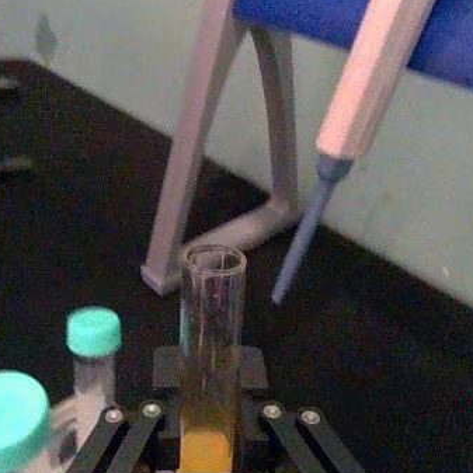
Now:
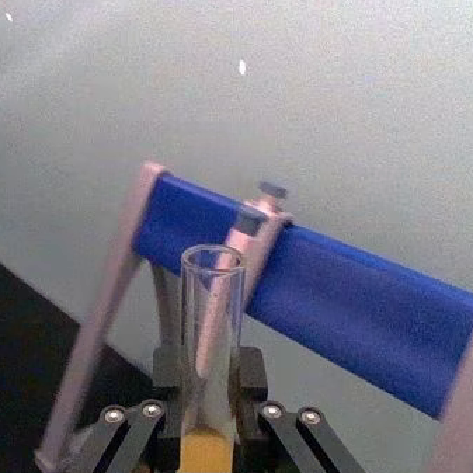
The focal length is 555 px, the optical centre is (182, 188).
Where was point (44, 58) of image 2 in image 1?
out of view
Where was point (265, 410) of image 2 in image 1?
on the gripper
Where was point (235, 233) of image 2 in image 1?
out of view
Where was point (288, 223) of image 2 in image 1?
out of view
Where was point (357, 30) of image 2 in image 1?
out of view
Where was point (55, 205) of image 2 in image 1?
[124, 3]
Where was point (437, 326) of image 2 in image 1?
out of view
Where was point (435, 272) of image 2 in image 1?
out of view
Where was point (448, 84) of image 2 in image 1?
out of view
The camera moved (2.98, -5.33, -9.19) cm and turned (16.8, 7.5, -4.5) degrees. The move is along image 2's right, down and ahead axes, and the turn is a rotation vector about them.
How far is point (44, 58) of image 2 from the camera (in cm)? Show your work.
Match in image 1: out of view, so can't triangulate
Estimated depth ≈ 73.7 cm
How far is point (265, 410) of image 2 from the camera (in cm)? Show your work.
Match in image 1: it moves with the camera, so can't triangulate
Estimated depth ≈ 13.8 cm
